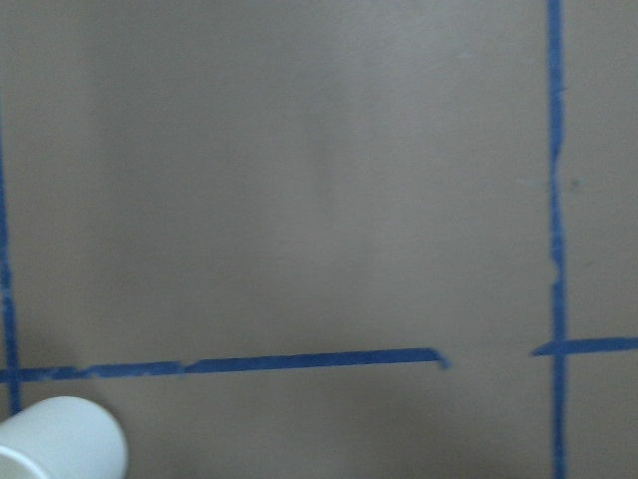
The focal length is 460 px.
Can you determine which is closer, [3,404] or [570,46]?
[570,46]

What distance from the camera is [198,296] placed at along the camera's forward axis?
32.9cm

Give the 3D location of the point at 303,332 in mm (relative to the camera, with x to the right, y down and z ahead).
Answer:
(-12, 67, 328)

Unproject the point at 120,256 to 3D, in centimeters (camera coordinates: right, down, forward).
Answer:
(-14.3, 1.4, 32.9)

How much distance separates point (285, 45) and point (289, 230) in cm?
12.8

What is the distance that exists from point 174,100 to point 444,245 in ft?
0.70

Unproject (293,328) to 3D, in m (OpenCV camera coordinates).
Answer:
(-0.019, 0.065, 0.328)

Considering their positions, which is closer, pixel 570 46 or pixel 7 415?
pixel 570 46

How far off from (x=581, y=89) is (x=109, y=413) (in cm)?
40.4

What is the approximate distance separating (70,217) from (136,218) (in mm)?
48

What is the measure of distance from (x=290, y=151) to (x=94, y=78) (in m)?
0.15

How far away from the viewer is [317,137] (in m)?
0.32

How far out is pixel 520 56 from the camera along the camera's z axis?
31.5 cm

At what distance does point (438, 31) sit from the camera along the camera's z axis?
316mm

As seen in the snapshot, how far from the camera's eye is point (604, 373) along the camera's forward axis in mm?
322

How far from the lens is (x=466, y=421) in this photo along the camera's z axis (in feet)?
1.07

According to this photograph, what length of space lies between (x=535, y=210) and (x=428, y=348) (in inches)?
4.80

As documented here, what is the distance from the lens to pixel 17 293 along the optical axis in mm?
333

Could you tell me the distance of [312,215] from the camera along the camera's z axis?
32.4 centimetres

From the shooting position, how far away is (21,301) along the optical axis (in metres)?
0.33
